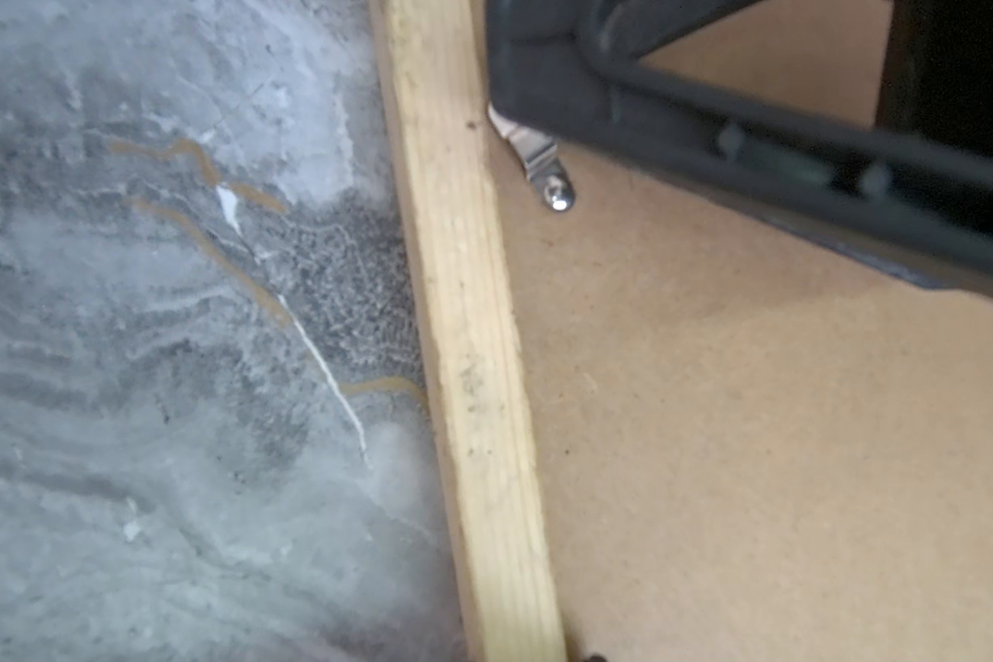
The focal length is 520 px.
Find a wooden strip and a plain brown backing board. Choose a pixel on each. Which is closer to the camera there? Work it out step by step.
Wooden strip: pixel (517, 613), depth ≈ 8.2 cm
Plain brown backing board: pixel (914, 518), depth ≈ 11.8 cm
Comparison: 8.2 < 11.8
Closer: wooden strip
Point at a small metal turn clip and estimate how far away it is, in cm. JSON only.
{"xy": [542, 155], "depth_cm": 9.6}
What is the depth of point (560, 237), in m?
0.097
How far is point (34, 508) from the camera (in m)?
0.083
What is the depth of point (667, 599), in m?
0.103
